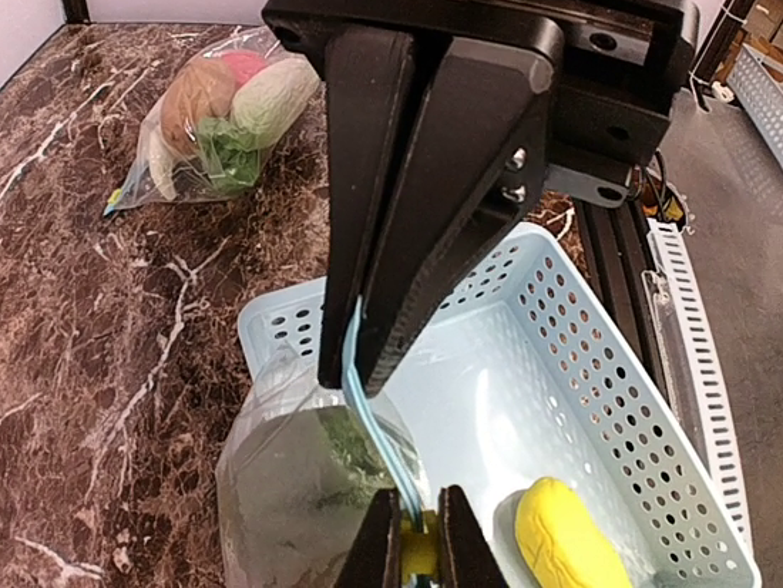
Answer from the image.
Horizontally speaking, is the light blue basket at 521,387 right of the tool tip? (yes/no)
yes

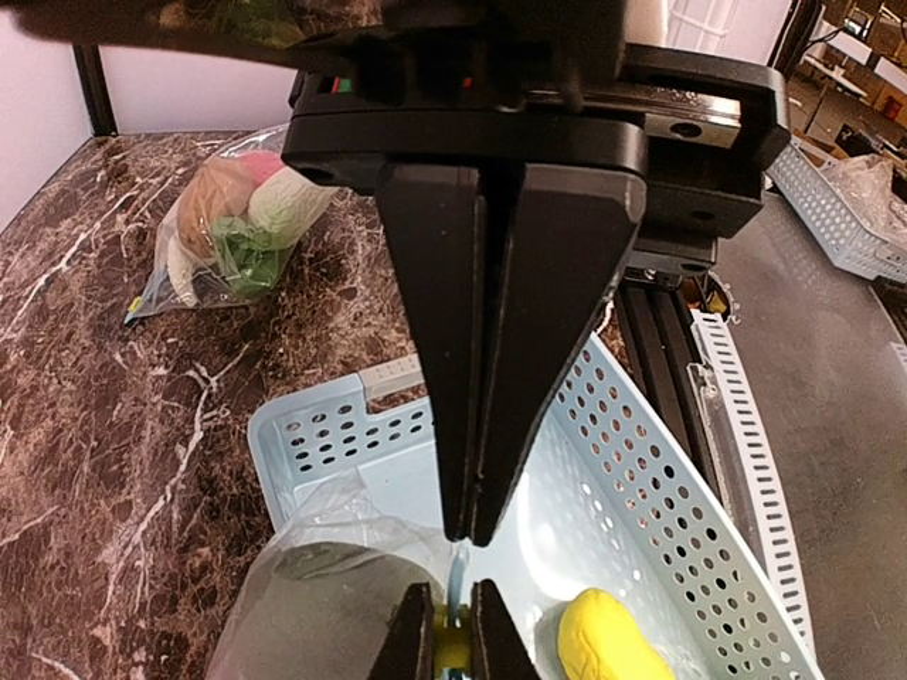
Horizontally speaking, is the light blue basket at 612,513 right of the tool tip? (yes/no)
yes

